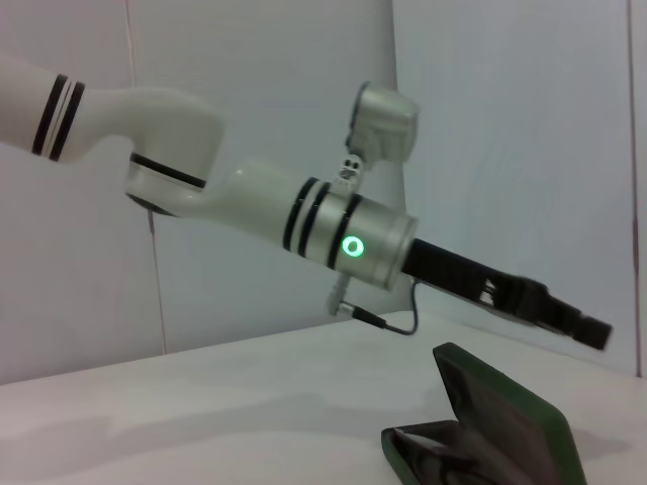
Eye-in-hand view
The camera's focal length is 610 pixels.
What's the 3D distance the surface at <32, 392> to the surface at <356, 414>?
About 360 mm
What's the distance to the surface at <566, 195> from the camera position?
About 624 mm
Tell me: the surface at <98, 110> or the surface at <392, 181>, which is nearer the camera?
The surface at <98, 110>
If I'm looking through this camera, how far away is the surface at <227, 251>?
About 846 mm
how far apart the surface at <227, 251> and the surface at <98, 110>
About 460 mm
